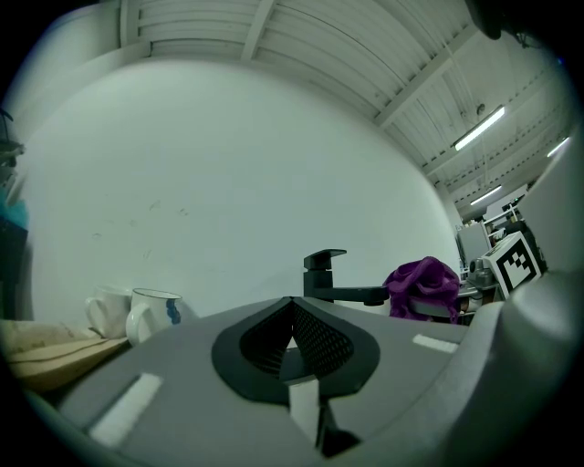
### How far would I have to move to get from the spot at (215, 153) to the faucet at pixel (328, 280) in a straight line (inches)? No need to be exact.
The distance is about 16 in.

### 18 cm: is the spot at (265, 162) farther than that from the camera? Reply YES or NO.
YES

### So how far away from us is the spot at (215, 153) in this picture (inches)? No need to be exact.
12 in.

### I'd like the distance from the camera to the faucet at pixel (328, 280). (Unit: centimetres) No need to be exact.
The faucet at pixel (328, 280) sits about 23 cm away.

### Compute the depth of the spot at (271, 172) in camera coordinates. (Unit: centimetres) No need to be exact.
About 36 cm.

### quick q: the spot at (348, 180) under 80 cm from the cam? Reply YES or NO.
YES

